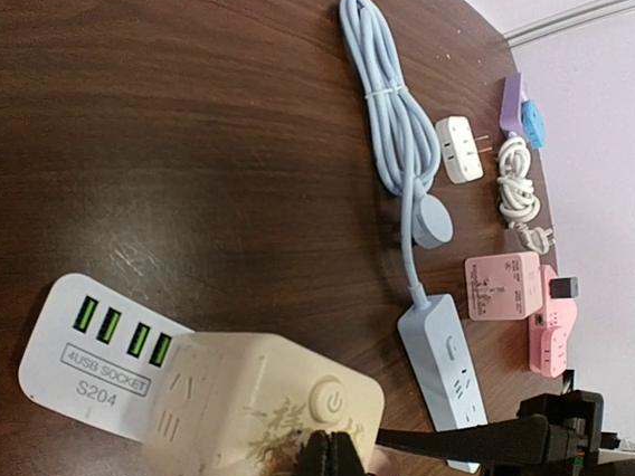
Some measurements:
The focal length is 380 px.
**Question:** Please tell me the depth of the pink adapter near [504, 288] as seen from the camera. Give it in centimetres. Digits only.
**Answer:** 30.6

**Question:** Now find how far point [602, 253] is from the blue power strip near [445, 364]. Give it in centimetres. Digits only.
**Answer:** 54.3

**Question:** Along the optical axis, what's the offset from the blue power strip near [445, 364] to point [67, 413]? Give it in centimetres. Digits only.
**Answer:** -15.1

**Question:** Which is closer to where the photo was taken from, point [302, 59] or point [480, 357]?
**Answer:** point [302, 59]

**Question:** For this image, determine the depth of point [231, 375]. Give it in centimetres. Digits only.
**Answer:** 9.0

